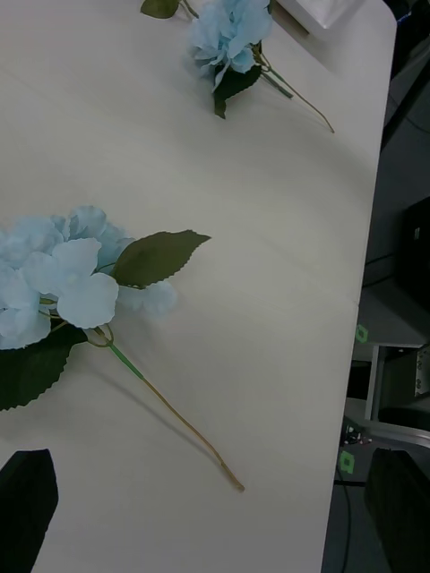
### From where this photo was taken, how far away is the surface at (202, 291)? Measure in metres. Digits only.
0.393

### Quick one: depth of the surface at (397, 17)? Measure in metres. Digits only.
0.999

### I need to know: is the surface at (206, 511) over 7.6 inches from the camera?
yes

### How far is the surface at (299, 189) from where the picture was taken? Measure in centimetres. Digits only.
52.4

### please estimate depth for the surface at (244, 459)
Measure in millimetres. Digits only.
360

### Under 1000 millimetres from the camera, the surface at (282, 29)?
yes

